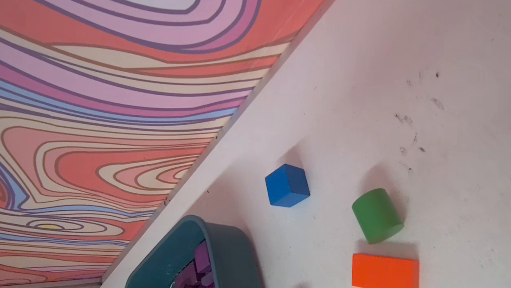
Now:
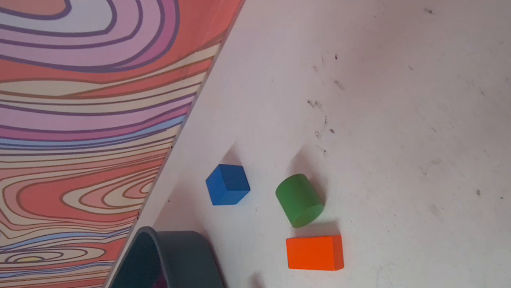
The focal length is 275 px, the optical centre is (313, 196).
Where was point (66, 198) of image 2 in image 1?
[101, 171]
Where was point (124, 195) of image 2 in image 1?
[158, 177]
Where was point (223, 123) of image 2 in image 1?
[287, 122]
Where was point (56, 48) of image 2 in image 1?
[134, 20]
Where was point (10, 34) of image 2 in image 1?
out of view
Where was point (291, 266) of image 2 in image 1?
[355, 283]
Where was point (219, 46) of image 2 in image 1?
[289, 45]
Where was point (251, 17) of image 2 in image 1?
[336, 21]
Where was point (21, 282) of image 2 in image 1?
[35, 249]
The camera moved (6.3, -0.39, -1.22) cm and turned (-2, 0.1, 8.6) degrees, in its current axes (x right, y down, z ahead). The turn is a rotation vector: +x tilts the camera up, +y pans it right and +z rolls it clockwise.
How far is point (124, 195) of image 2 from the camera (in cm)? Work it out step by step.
In image 1: (158, 177)
Lens distortion: small
Corrected for the turn = (158, 177) rotated by (2, -0.1, -8.6) degrees = (155, 191)
Shift in x = 155 - 124 = 31 px
Pixels from centre = 155 - 313 = -158 px
Depth = (focal length * move right - pixels from centre * move ahead) / shift = (275 * 6.3 - (-158) * (-1.22)) / 31 = (1732.5 - 192.76) / 31 = 1539.74 / 31 = 49.7 cm
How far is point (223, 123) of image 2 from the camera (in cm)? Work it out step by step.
In image 1: (287, 122)
Lens distortion: small
Corrected for the turn = (287, 122) rotated by (2, -0.1, -8.6) degrees = (275, 116)
Shift in x = 275 - 223 = 52 px
Pixels from centre = 275 - 313 = -38 px
Depth = (focal length * move right - pixels from centre * move ahead) / shift = (275 * 6.3 - (-38) * (-1.22)) / 52 = (1732.5 - 46.36) / 52 = 1686.14 / 52 = 32.4 cm
